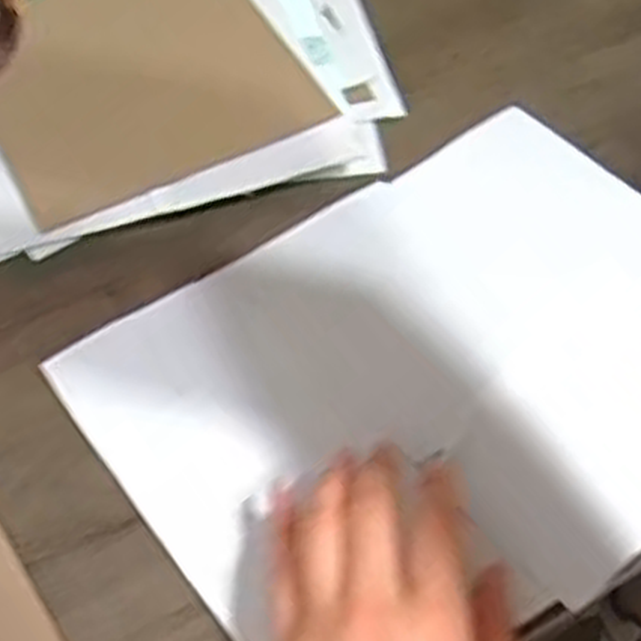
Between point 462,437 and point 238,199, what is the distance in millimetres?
177

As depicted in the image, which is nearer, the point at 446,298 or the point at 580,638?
the point at 446,298

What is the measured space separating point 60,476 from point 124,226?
14.1 centimetres

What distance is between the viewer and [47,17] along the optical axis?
601 millimetres

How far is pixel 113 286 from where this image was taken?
523 mm

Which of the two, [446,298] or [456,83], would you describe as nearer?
[446,298]

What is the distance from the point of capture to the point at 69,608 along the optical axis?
428 mm

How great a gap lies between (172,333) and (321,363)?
0.247 feet

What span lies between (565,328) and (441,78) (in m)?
0.203

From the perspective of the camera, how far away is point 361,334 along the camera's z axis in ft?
1.688

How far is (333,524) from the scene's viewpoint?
0.392m

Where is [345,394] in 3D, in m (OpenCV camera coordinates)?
(0.012, 0.036, 0.499)

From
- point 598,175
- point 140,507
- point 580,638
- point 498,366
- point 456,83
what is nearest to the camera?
point 140,507

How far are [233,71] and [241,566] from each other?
297 millimetres

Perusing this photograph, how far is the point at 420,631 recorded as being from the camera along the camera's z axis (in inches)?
13.86

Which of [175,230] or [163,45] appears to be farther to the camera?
[163,45]

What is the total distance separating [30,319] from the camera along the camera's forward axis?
509 millimetres

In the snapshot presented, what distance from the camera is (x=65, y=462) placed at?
0.466m

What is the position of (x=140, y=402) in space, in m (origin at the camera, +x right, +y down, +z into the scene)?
(-0.085, 0.039, 0.482)

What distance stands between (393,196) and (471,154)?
5.5 cm

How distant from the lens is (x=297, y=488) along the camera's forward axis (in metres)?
0.430

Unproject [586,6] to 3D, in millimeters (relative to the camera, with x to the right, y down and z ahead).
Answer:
(176, -207, 671)

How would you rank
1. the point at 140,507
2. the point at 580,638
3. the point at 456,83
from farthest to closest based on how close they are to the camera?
the point at 580,638, the point at 456,83, the point at 140,507
